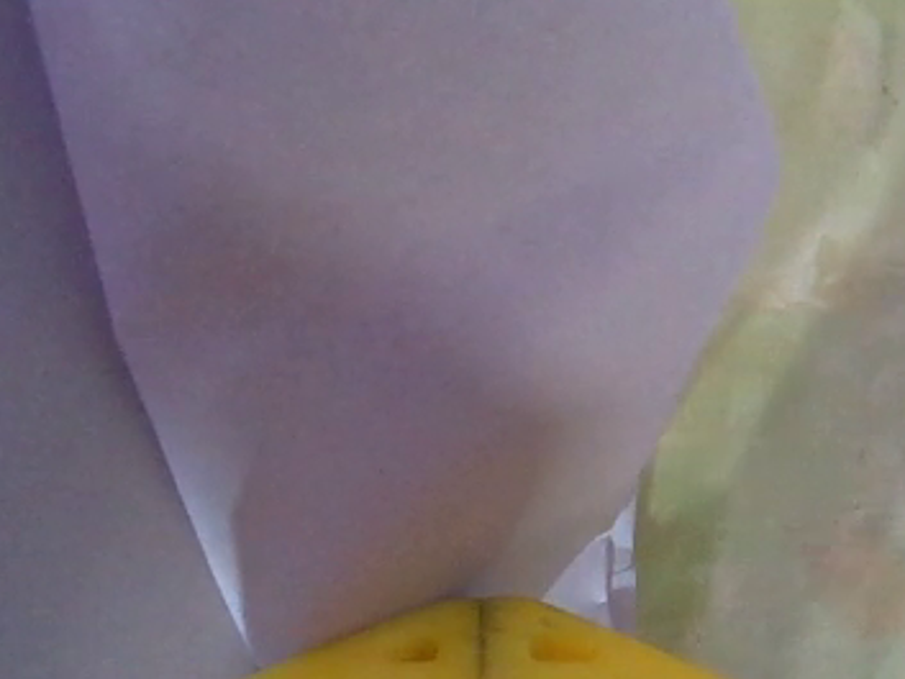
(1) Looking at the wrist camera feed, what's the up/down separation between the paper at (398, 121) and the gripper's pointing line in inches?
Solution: up 1.7
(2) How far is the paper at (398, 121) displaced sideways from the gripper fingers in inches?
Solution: left 0.3
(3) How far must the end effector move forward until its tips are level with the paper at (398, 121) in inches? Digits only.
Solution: 0.2
